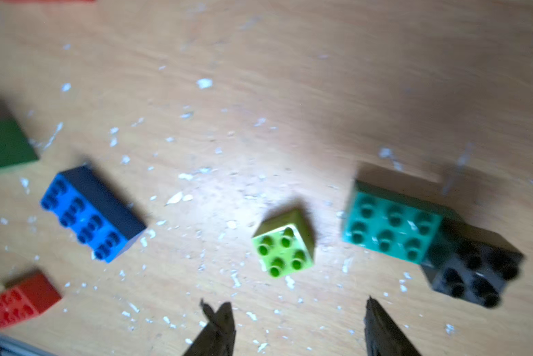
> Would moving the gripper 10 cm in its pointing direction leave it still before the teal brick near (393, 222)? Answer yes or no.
no
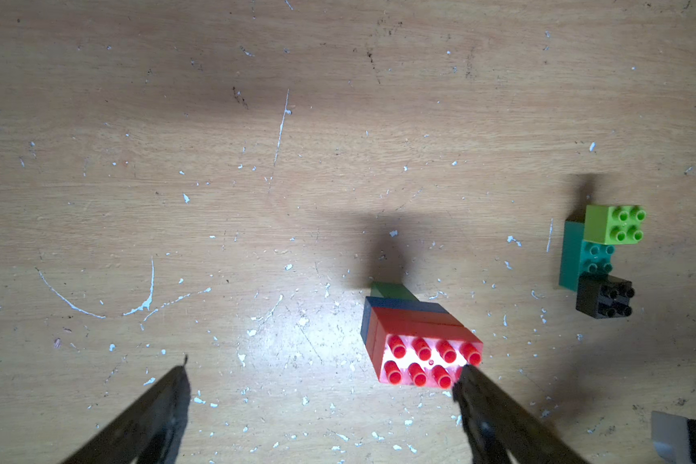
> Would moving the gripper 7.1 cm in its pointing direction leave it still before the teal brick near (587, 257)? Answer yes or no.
yes
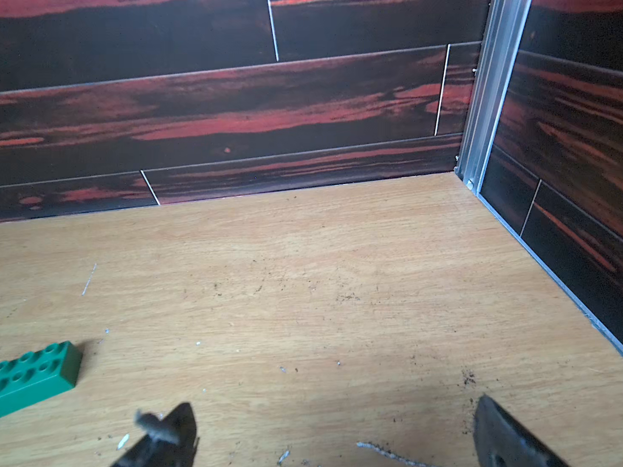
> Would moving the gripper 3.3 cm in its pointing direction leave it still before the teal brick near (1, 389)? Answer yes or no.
yes
